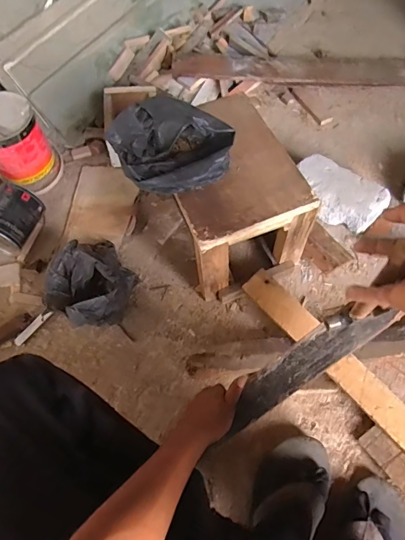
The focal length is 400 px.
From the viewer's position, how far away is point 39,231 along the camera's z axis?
92.5 centimetres

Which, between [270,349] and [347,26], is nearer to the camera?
[270,349]

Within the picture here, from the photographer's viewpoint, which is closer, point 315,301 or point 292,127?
point 315,301

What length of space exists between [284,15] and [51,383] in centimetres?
135.0

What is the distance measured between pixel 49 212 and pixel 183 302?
0.40 metres

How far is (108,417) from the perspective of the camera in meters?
0.50

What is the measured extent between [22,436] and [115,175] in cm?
70.4

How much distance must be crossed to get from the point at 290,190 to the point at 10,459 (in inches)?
22.11

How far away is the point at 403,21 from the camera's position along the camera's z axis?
1.34m

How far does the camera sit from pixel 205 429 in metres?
0.53

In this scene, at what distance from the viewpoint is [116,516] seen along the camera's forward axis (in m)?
0.36

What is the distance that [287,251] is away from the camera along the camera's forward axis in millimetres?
802

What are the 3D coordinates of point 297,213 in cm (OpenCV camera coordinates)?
(16.0, -9.5, 67.3)

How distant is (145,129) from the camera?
27.95 inches

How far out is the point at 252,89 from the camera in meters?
1.12

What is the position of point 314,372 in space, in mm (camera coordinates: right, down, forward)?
(168, 154, 598)

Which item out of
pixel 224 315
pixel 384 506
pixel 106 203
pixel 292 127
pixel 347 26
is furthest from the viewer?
pixel 347 26

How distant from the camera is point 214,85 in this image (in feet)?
3.77

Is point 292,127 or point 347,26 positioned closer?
point 292,127

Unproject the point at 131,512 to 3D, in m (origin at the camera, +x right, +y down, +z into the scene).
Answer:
(-0.067, 0.229, 0.376)

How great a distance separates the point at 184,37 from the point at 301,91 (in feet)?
1.41

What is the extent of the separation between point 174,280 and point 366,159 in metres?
0.59

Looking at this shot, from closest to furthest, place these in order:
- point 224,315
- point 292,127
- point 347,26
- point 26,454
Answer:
point 26,454 → point 224,315 → point 292,127 → point 347,26
